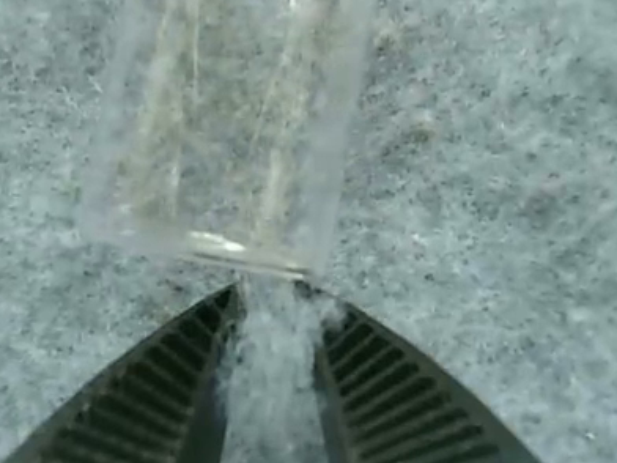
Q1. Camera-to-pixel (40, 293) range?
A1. 0.136 metres

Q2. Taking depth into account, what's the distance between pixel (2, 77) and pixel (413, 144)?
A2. 0.082 metres

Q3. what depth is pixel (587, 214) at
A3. 0.133 metres

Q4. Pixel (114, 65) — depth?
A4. 0.138 metres

